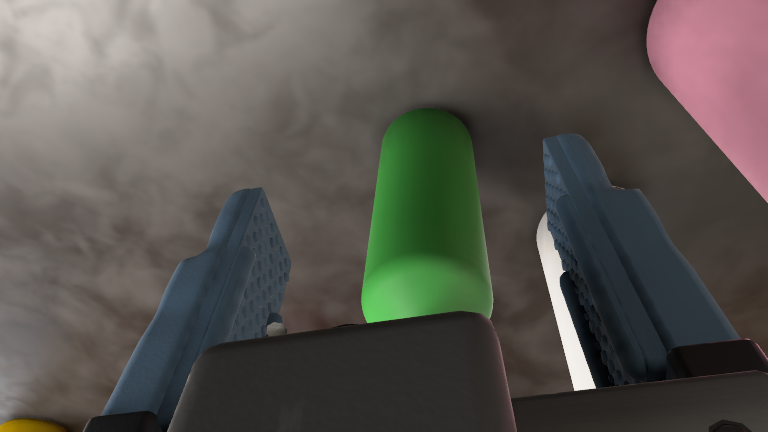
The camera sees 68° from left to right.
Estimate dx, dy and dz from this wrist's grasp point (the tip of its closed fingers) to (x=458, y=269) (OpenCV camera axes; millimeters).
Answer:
(19, 21, 33)

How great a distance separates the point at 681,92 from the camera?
22.9 centimetres

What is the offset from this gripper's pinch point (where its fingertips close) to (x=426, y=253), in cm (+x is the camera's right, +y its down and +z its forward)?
(0.8, 1.6, 3.4)

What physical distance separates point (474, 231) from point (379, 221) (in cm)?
3.7

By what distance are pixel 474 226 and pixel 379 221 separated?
0.04 m

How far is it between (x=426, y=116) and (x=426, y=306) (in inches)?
4.78

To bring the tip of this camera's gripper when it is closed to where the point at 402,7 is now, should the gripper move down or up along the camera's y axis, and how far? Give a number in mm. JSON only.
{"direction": "up", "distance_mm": 94}

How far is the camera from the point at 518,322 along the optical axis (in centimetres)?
37.6

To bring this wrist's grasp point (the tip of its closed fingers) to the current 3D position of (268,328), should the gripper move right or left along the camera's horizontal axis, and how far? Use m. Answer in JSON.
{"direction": "left", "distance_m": 0.019}

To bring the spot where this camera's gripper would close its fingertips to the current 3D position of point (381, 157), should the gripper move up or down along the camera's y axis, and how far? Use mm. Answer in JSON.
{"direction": "up", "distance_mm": 26}

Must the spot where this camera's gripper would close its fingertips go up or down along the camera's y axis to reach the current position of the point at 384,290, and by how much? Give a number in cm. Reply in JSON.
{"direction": "down", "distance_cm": 2.9}

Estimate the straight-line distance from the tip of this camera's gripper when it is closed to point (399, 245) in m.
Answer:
0.04

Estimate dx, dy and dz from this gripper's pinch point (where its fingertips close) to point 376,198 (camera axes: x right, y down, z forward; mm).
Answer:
(-10, -5, 89)

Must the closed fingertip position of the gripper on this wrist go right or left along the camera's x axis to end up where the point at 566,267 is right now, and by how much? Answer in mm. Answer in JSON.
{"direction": "right", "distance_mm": 37}

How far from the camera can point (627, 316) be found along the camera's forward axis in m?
0.09

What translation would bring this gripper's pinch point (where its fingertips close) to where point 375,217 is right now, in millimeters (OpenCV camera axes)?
(-10, 4, 74)

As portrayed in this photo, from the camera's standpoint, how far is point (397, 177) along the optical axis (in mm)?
240

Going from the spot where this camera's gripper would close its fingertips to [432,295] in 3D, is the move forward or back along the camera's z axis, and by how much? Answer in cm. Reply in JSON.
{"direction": "forward", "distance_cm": 3.0}

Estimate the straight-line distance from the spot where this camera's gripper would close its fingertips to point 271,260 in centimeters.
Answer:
4.0

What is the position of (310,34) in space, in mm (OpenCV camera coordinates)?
(-35, -87, 273)
